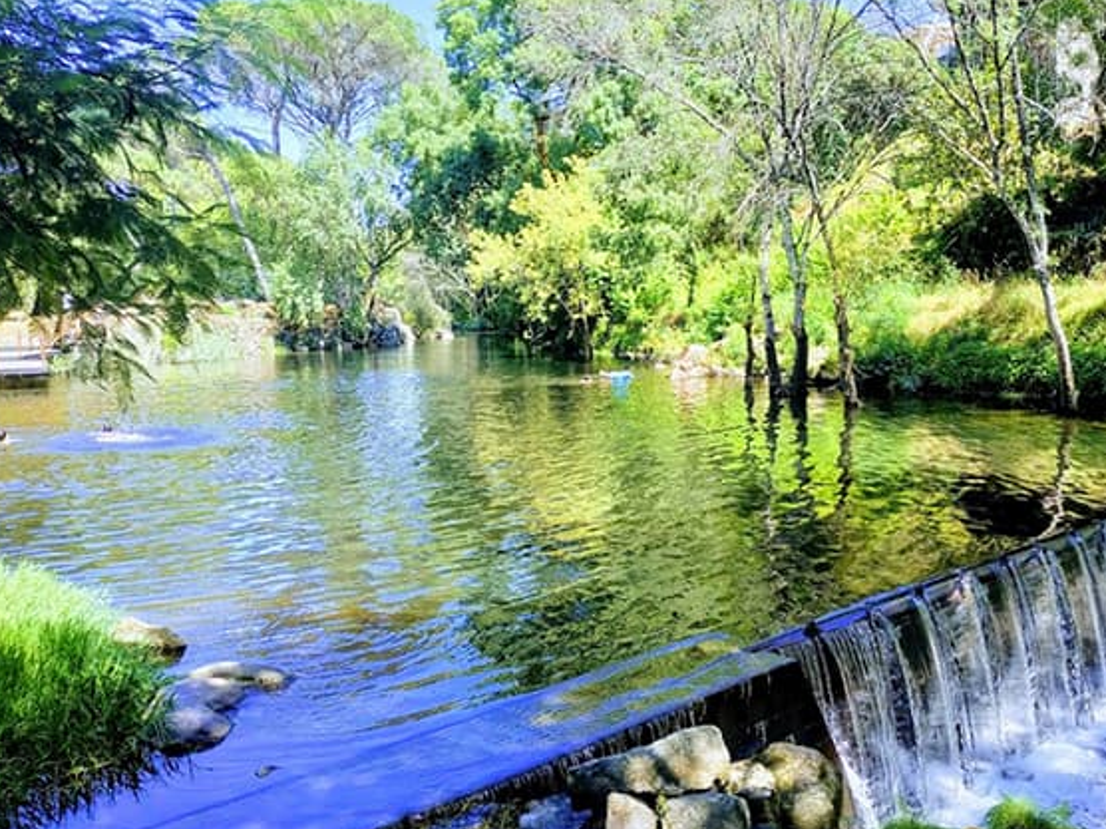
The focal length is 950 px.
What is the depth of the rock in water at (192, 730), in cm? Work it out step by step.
Endpoints: (162, 733), (232, 724)
True size ≈ 39.2 cm
Size in the image = √((232 - 162)² + (733 - 724)²) = 71 px
Depth = focal length × true size / size in the image = 950 × 39.2 / 71 = 524.5 cm
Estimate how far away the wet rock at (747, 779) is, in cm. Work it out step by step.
Endpoints: (719, 778), (774, 778)
True size ≈ 26.2 cm
Size in the image = 774 - 719 = 55 px
Depth = focal length × true size / size in the image = 950 × 26.2 / 55 = 452.5 cm
